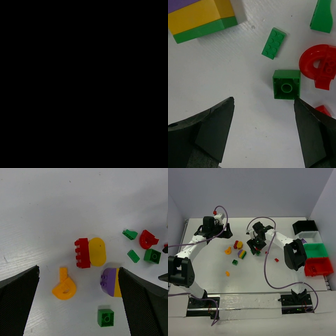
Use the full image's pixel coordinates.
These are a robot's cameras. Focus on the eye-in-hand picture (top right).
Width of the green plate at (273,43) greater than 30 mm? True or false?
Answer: false
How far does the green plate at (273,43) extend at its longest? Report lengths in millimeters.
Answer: 33 mm
